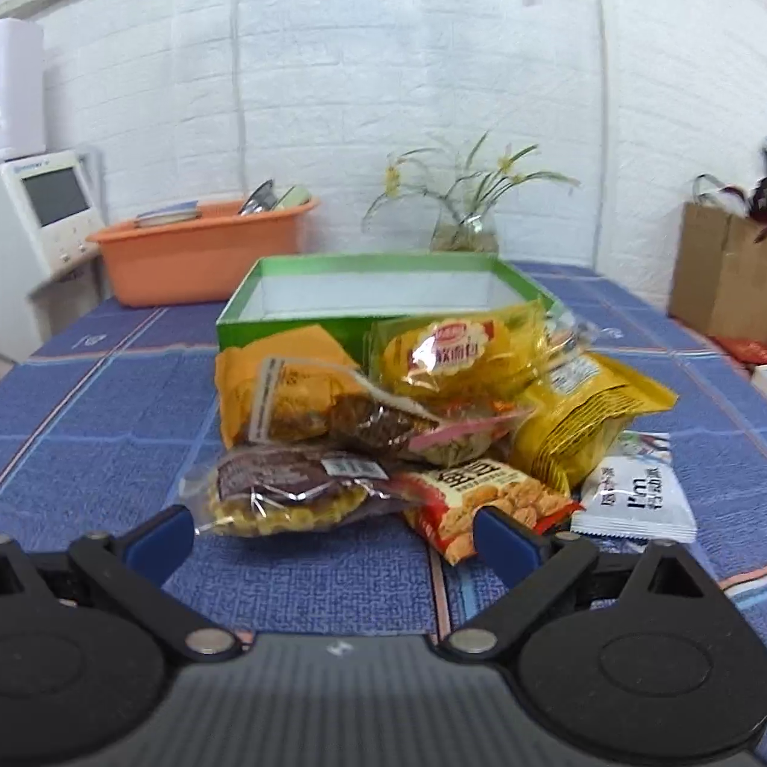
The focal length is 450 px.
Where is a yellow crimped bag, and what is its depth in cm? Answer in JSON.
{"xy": [458, 355], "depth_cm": 23.7}
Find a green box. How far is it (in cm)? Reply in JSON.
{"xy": [341, 294], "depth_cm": 52.3}
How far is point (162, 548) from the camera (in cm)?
10.9
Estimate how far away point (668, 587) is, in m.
0.071
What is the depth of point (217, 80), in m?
0.618
